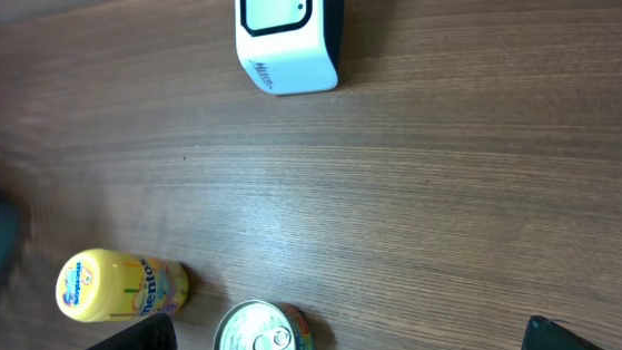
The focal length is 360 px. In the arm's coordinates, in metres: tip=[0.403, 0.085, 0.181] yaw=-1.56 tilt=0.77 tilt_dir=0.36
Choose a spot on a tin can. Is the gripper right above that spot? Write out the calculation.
Tin can: at (262, 336)
Spot straight below the gripper: (430, 315)
Error right in the picture ≈ -0.127 m
Error up in the picture ≈ -0.017 m
Picture right, in the arm's axes = (cos(yaw), sin(yaw)) = (cos(-1.56), sin(-1.56)) = (0.011, -1.000)
Picture up, in the arm's axes = (-sin(yaw), cos(yaw)) = (1.000, 0.011)
Move = error right × picture right + error up × picture up = -0.127 × (0.011, -1.000) + (-0.017) × (1.000, 0.011) = (-0.018, 0.127) m
New position = tip + move = (0.403, 0.085) + (-0.018, 0.127) = (0.385, 0.212) m
Length of the move = √((-0.018)² + 0.127²) = 0.128 m
Lined up (within 0.02 m)? 0.128 ≥ 0.02, so no
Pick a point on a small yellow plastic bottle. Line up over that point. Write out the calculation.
Small yellow plastic bottle: at (116, 285)
Spot straight below the gripper: (430, 315)
Error right in the picture ≈ -0.233 m
Error up in the picture ≈ 0.020 m
Picture right, in the arm's axes = (cos(yaw), sin(yaw)) = (cos(-1.56), sin(-1.56)) = (0.011, -1.000)
Picture up, in the arm's axes = (-sin(yaw), cos(yaw)) = (1.000, 0.011)
Move = error right × picture right + error up × picture up = -0.233 × (0.011, -1.000) + 0.020 × (1.000, 0.011) = (0.017, 0.233) m
New position = tip + move = (0.403, 0.085) + (0.017, 0.233) = (0.420, 0.318) m
Length of the move = √(0.017² + 0.233²) = 0.234 m
Lined up already (within 0.02 m)? 0.234 ≥ 0.02, so no
